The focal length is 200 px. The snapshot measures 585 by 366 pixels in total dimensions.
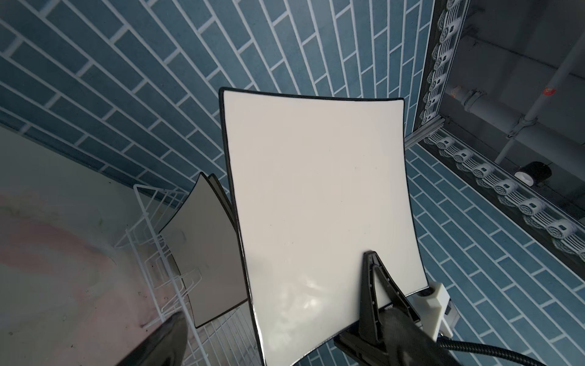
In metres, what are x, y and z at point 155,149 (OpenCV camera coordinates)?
(-0.304, -0.112, 0.482)

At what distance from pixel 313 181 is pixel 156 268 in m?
0.429

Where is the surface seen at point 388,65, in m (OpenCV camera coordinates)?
(0.287, -0.346, 0.563)

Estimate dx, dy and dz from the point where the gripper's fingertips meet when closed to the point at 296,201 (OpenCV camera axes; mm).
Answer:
(11, -49, 80)

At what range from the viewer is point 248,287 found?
0.152 metres

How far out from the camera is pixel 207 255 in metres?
0.402

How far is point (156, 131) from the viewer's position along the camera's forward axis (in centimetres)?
45.5

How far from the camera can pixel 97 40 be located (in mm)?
325

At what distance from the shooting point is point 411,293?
0.228 m

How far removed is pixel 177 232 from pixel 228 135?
0.370 m

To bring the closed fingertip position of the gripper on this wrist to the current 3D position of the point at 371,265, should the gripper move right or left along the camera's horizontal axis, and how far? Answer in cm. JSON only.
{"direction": "right", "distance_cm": 8.6}

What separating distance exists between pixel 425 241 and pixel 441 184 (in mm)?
215

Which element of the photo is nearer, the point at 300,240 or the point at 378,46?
the point at 300,240

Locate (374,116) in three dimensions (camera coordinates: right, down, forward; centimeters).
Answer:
(9.6, -8.3, 21.9)

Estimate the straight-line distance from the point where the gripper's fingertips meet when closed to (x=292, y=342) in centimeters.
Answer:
9.1

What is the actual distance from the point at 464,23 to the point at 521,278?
681mm

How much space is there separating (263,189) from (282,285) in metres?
0.073

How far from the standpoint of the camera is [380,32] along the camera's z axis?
0.488 metres

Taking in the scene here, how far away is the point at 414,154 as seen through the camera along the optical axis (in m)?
0.845

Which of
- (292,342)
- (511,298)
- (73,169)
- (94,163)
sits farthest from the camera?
(511,298)

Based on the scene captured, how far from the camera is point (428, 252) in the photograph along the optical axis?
701mm

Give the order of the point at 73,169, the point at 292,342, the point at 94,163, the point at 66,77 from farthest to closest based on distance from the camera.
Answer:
the point at 94,163 → the point at 73,169 → the point at 66,77 → the point at 292,342

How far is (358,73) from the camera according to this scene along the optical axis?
54.7cm

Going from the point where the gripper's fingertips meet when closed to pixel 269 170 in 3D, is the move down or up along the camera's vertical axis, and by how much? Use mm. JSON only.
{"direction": "up", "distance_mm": 73}

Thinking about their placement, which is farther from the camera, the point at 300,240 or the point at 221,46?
the point at 221,46

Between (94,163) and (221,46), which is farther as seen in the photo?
(94,163)

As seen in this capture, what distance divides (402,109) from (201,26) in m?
0.360
